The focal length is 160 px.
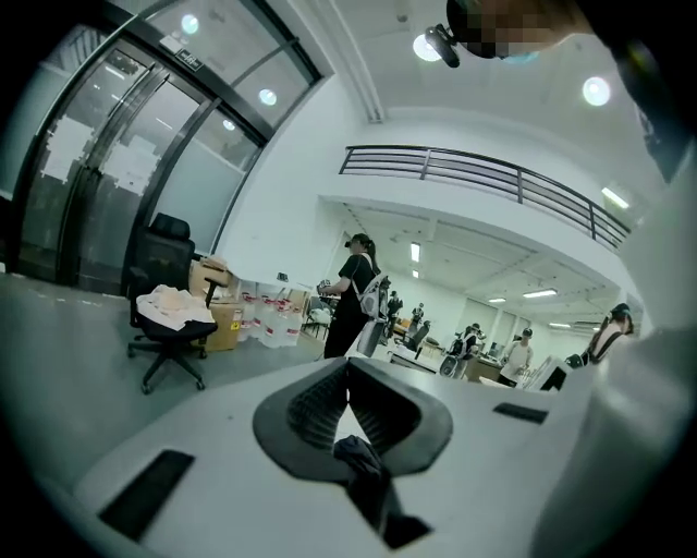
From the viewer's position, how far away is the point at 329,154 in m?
2.508

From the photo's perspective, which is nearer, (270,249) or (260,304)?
(260,304)

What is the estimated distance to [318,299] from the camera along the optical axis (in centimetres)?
355.1

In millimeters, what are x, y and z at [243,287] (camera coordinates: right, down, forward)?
(-1223, 108, 1737)

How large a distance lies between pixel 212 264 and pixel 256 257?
27.38 inches

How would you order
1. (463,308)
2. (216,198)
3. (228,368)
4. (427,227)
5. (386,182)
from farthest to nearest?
1. (463,308)
2. (427,227)
3. (386,182)
4. (216,198)
5. (228,368)

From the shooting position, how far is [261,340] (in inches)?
71.05

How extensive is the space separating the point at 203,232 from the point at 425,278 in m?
5.823

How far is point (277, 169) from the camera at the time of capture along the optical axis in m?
1.884

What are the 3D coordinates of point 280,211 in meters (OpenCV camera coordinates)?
(-0.978, -0.955, 2.191)

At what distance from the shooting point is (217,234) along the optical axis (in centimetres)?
177.1

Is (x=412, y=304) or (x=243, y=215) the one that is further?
(x=412, y=304)

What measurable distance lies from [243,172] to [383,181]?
6.559 feet

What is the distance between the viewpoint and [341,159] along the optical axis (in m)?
2.792

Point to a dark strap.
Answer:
[359, 458]

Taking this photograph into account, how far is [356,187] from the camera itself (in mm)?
2403

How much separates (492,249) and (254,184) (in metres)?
3.980

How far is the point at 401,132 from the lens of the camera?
249.1 cm
